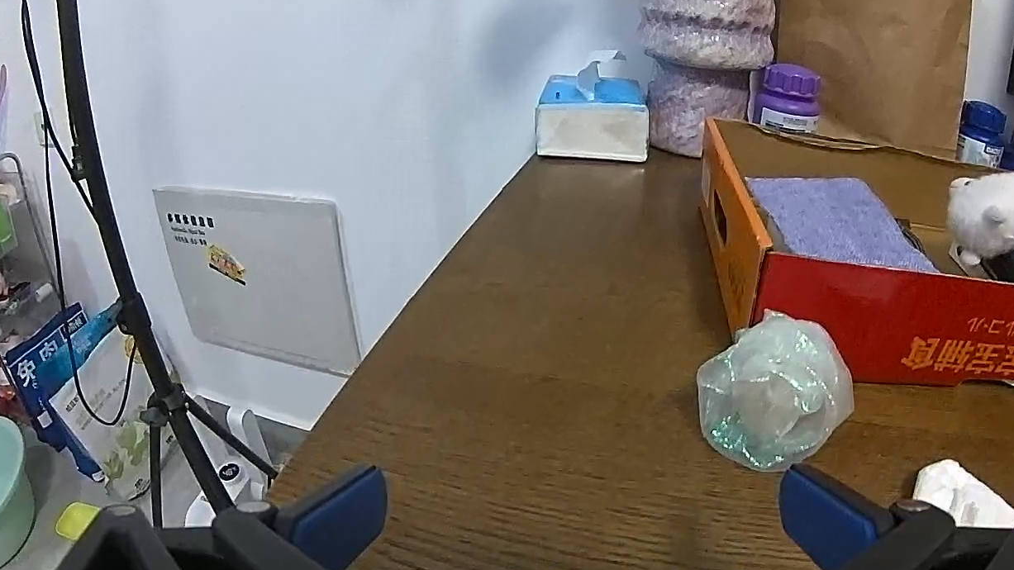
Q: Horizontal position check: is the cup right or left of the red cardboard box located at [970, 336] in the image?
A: left
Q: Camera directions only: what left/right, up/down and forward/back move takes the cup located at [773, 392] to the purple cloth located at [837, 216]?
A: right 93 mm, up 96 mm, forward 146 mm
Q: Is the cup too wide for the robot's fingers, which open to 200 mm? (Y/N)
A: N
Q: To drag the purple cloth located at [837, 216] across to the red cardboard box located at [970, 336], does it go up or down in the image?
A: down
